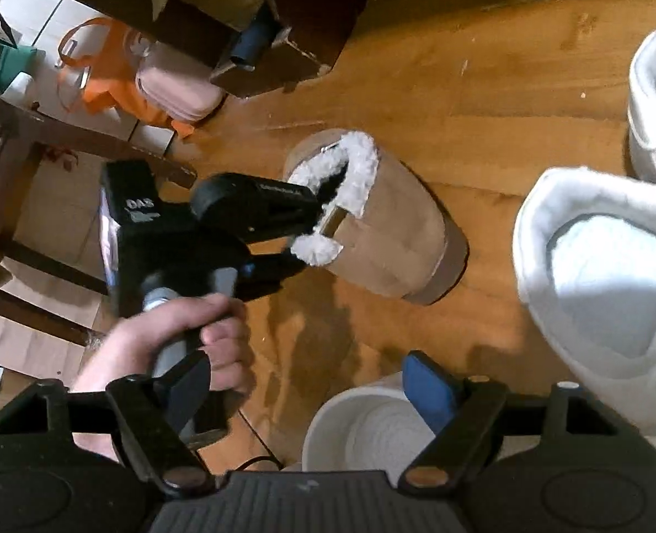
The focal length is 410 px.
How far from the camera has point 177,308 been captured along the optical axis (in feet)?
0.63

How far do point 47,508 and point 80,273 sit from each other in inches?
47.53

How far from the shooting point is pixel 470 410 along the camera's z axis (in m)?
0.08

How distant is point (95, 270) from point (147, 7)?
2.589ft

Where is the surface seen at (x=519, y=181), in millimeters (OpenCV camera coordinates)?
(127, -56, 248)

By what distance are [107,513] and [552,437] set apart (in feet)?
0.25

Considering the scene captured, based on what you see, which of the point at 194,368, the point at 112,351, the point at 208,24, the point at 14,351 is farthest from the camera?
the point at 14,351

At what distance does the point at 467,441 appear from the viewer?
0.07 metres

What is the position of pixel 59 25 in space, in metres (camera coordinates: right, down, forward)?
(-0.718, -0.658, 0.798)

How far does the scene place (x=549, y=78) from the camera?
24.7 centimetres

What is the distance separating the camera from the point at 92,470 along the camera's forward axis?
0.174 ft

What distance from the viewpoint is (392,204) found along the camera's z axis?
0.772 feet

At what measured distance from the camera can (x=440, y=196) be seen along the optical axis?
297 mm

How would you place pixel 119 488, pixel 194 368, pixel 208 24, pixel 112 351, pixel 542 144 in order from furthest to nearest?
pixel 208 24 → pixel 542 144 → pixel 112 351 → pixel 194 368 → pixel 119 488

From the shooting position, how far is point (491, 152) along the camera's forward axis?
271 millimetres

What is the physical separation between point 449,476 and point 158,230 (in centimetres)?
19.5

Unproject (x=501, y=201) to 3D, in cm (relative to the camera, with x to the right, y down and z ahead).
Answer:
(11.5, -4.3, 25.5)

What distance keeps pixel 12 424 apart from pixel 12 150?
33.53 inches

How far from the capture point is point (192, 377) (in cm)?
10.5

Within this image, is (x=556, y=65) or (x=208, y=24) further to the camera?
(x=208, y=24)

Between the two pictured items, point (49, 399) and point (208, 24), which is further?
point (208, 24)

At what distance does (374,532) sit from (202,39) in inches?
34.27

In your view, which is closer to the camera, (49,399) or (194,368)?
(49,399)
